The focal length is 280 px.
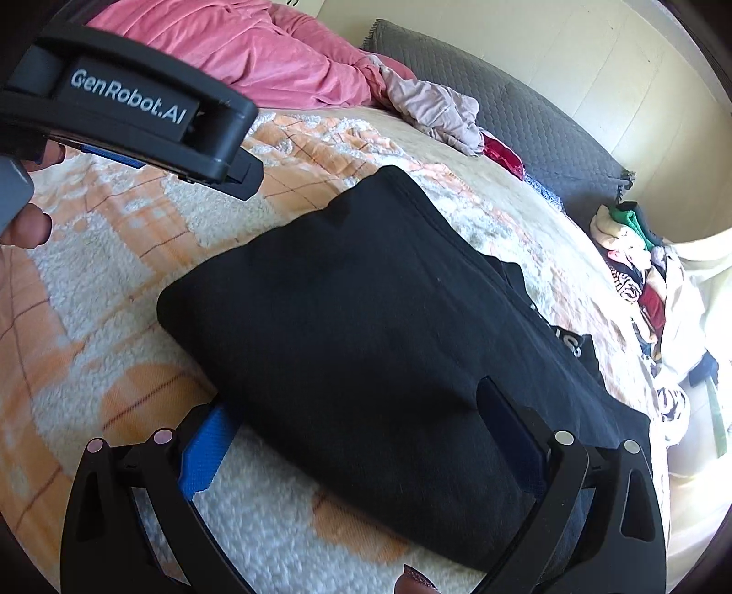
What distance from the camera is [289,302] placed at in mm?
105

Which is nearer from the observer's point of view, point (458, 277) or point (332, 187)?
point (458, 277)

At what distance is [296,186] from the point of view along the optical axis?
0.209 meters

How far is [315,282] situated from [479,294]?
0.337 ft

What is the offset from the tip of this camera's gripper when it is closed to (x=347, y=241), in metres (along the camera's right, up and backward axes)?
(-0.010, 0.066, -0.010)

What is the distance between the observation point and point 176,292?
92 millimetres

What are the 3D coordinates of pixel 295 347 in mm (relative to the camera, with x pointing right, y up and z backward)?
(-24, -17, -95)

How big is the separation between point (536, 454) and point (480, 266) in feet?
0.499

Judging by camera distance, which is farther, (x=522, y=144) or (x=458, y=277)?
(x=522, y=144)

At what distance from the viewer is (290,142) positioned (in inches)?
9.58

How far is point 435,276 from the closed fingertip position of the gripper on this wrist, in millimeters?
67

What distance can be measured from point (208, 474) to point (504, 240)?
15.33 inches

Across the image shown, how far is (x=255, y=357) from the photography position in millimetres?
88

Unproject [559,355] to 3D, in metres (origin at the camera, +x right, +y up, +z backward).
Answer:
(0.151, -0.043, -0.175)

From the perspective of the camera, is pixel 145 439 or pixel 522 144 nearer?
pixel 145 439

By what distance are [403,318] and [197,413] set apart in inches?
3.56

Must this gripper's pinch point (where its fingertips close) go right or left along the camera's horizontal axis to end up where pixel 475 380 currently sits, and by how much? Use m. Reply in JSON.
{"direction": "right", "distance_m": 0.050}

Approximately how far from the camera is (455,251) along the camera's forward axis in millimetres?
184

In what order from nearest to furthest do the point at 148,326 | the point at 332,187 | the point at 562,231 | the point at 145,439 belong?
1. the point at 145,439
2. the point at 148,326
3. the point at 332,187
4. the point at 562,231

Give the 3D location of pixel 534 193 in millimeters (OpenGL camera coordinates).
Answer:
(841, 527, -1126)

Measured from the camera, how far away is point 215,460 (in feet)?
0.230

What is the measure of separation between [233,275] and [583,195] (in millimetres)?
2054

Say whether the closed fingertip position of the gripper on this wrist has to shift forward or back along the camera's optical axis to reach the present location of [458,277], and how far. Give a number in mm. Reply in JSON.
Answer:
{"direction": "forward", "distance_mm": 34}

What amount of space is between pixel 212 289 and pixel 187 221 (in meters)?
0.081

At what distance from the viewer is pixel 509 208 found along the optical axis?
569 mm

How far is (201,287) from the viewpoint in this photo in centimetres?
9.4

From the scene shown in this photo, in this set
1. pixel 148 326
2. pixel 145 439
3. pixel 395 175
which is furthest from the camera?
pixel 395 175
